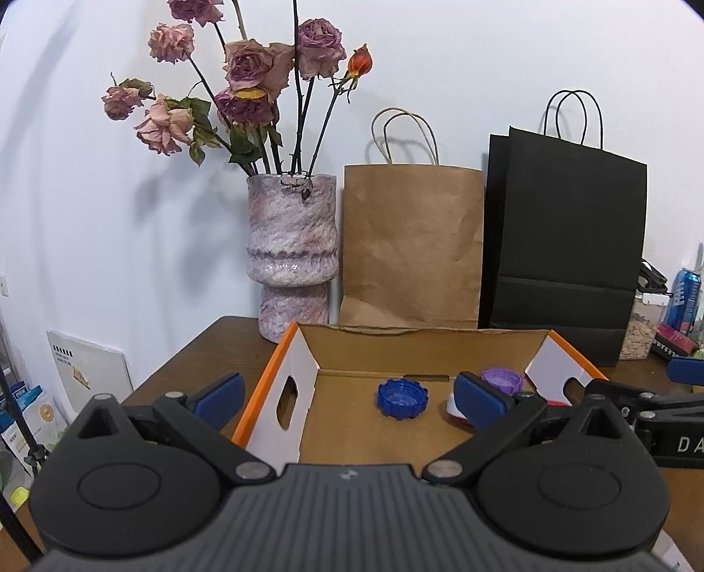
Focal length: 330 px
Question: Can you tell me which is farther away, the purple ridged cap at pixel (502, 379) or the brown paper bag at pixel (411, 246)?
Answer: The brown paper bag.

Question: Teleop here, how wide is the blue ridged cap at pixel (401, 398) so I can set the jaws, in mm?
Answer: Something like 55 millimeters.

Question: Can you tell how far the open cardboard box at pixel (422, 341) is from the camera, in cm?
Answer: That's 38.1 centimeters.

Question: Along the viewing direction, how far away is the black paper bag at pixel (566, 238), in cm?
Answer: 37.2 centimeters, roughly.

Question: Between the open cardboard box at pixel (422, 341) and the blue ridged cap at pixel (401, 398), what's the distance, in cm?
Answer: My estimate is 8.4 centimeters.

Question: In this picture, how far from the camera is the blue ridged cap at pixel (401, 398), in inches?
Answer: 12.7 inches, roughly.

